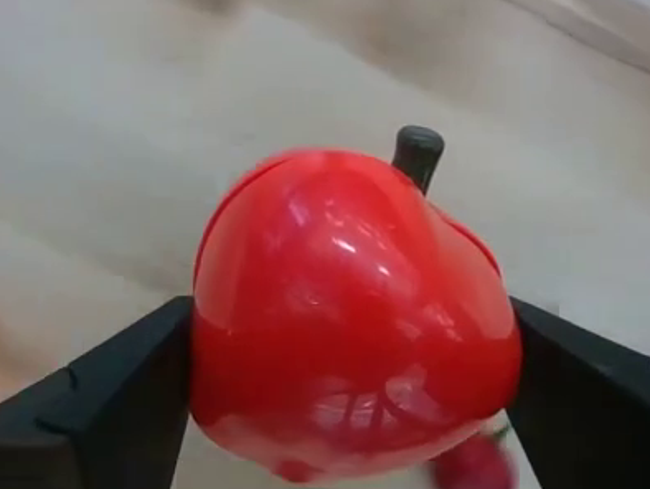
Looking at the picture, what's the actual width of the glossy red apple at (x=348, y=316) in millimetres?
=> around 54mm
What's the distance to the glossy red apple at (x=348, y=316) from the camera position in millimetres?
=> around 78mm
